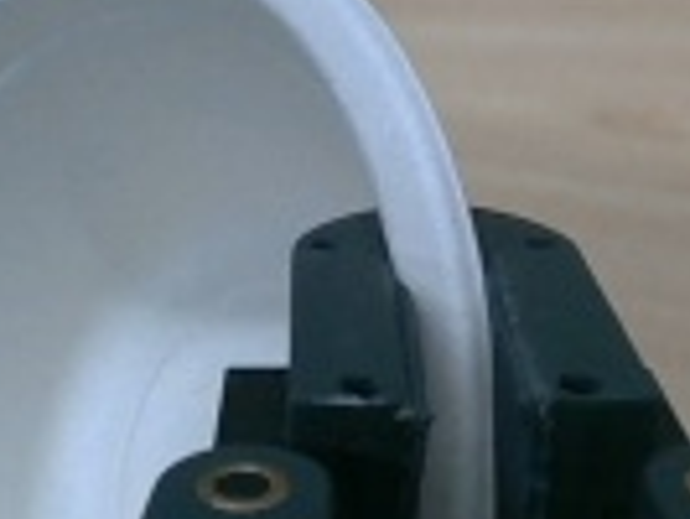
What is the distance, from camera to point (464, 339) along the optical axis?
92mm

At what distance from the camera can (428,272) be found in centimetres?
9.5

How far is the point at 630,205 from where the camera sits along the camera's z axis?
10.00 inches

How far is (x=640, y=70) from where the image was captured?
0.28m

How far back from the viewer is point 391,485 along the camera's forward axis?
0.258 feet

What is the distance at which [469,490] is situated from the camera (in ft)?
0.29

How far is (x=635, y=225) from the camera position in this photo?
250 millimetres

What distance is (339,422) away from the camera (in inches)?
3.03
